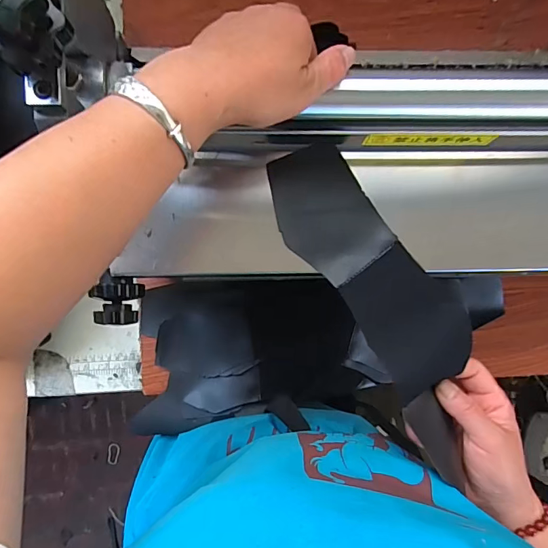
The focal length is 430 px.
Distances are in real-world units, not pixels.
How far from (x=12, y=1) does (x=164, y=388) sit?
410 mm

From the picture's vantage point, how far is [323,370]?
20.59 inches

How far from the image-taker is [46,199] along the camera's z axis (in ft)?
0.686

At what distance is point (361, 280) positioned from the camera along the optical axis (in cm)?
35.2

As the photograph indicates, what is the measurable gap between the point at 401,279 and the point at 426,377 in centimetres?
8.0

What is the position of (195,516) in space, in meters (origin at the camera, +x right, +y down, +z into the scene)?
(-0.039, 0.121, 0.202)

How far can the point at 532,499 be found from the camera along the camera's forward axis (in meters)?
0.316

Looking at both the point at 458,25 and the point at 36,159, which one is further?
the point at 458,25

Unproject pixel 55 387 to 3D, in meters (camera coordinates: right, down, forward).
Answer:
(-0.275, 0.145, 0.533)

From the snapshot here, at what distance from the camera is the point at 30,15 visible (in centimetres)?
23.4

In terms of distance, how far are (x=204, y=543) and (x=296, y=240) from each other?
0.789ft

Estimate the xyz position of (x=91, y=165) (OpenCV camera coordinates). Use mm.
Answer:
(-90, -52, 223)

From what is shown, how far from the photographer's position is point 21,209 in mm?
203

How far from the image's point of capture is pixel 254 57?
27.5 centimetres

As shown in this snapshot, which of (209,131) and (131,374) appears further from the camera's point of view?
(131,374)

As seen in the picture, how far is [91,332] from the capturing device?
0.540 metres

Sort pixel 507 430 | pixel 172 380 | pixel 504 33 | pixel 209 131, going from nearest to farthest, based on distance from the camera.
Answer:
pixel 209 131, pixel 507 430, pixel 172 380, pixel 504 33

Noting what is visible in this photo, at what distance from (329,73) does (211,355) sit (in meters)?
0.337

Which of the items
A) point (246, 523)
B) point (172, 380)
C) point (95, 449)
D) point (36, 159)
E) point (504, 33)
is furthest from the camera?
point (95, 449)

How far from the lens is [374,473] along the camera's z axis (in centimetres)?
27.8

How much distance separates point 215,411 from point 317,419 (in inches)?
5.35

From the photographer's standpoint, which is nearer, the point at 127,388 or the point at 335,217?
the point at 335,217

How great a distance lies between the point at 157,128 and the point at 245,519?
0.205 meters
